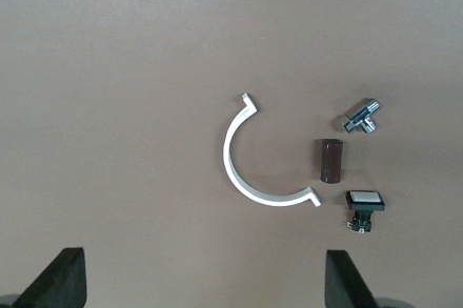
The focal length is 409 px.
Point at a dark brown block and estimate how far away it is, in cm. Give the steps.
Position in the image: (329, 161)
Opposite edges: (330, 183), (332, 139)
Apparent span = √((332 - 330)² + (183 - 139)²) = 44 px
Actual span ≈ 6.5 cm
Distance = focal length × actual span / apparent span = 409 × 6.5 / 44 = 60.4 cm
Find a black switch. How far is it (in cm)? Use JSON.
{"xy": [364, 206], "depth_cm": 59.3}
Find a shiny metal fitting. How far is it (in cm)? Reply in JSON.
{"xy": [362, 117], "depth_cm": 57.6}
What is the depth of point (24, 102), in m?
0.62
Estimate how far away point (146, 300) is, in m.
0.69
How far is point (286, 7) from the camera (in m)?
0.57
